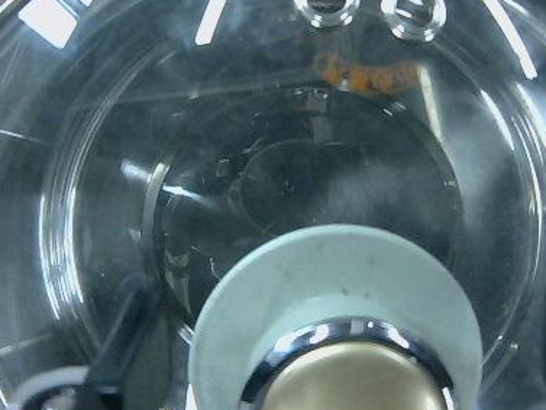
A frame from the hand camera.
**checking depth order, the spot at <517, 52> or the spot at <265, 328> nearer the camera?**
The spot at <265, 328> is closer to the camera.

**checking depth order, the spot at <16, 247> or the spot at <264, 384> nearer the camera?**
The spot at <264, 384> is closer to the camera.

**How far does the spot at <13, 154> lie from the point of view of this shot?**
19.0 cm or so.

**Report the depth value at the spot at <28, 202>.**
It's 19.7 cm away.

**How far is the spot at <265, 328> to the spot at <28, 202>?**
About 9.0 cm apart.

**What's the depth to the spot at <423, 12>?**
It's roughly 18.8 cm from the lens.

